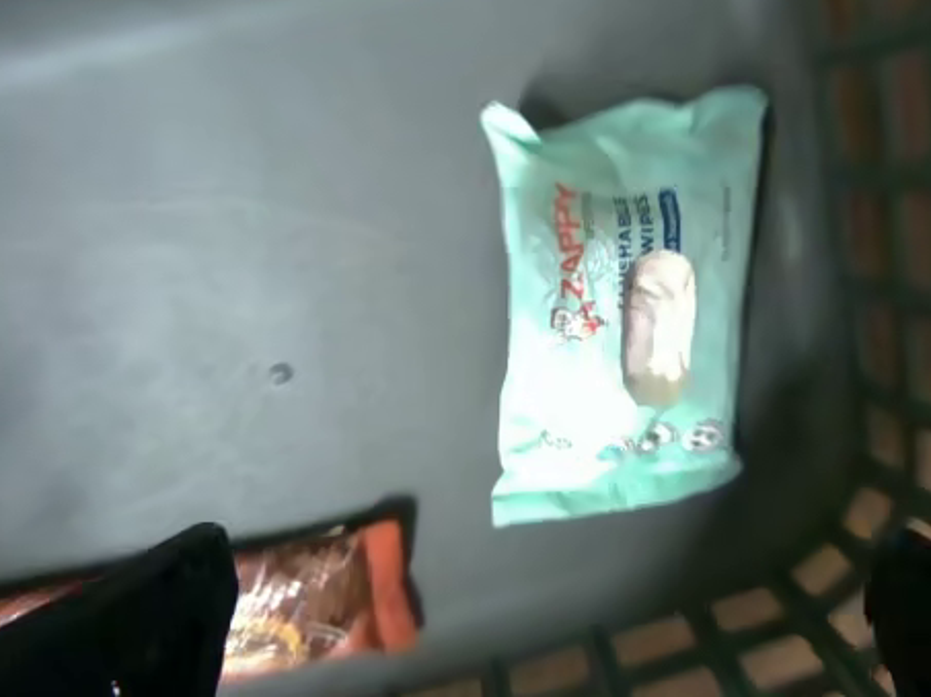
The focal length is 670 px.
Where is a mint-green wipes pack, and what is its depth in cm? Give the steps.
Position in the image: (619, 295)
Edge pixels: (624, 102), (635, 505)
Size in the image = √((635 - 624)² + (505 - 102)²) = 403 px
True size ≈ 12.4 cm
Depth = focal length · true size / size in the image = 670 · 12.4 / 403 = 20.6 cm
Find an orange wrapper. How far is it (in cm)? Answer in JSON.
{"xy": [307, 587], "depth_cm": 20.6}
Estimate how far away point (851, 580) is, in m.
0.21
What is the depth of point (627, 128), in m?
0.19
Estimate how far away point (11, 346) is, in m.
0.19
